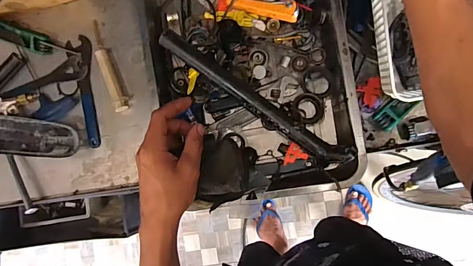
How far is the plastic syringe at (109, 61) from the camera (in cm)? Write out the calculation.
Opposite edges: (92, 21), (125, 110)
Real size ≈ 16.3 cm
Size in the image = √((125 − 92)² + (110 − 21)²) = 95 px
Focal length ≈ 350 px
Depth = focal length × real size ÷ size in the image = 350 × 16.3 ÷ 95 = 60.1 cm
